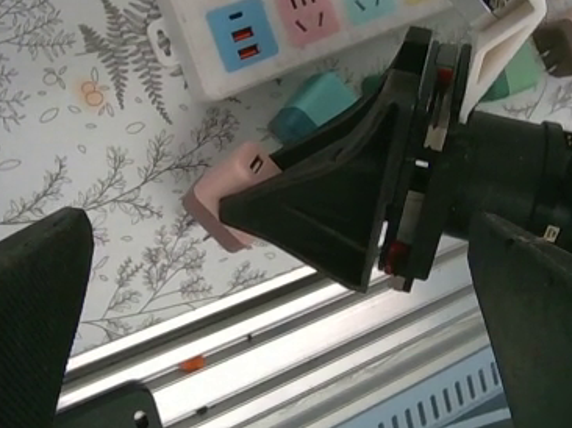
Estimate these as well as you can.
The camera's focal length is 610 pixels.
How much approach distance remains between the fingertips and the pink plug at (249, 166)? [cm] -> That'd be 10.3 cm.
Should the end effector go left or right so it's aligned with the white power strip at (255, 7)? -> Easy: left.
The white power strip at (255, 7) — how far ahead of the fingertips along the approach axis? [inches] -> Looks like 7.5 in.
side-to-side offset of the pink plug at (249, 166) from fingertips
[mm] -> Roughly 14 mm left.
